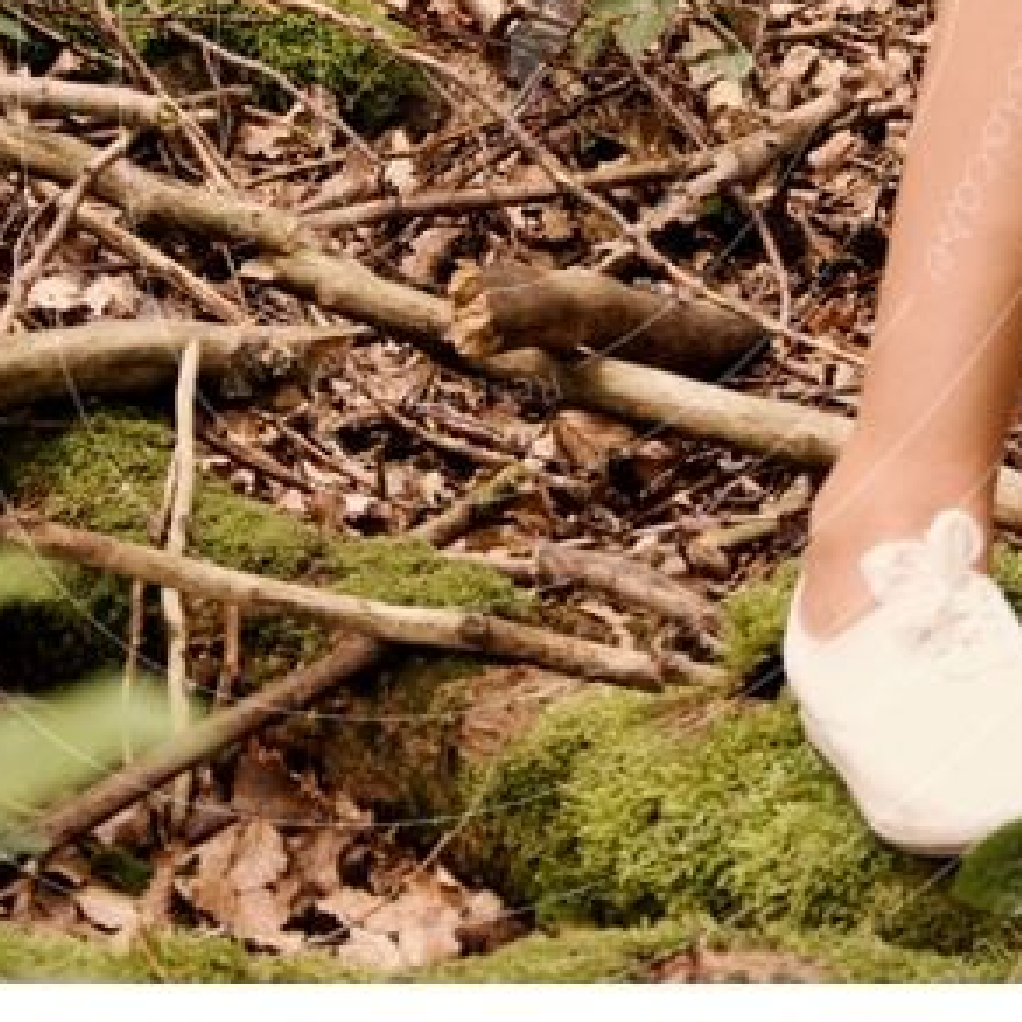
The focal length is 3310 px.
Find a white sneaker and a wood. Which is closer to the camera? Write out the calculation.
White sneaker: at (939, 701), depth: about 123.0 cm
Wood: at (82, 547), depth: about 146.4 cm
Comparison: 123.0 < 146.4
Closer: white sneaker
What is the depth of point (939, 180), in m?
1.235
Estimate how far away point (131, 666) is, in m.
1.429
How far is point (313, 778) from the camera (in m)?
1.422
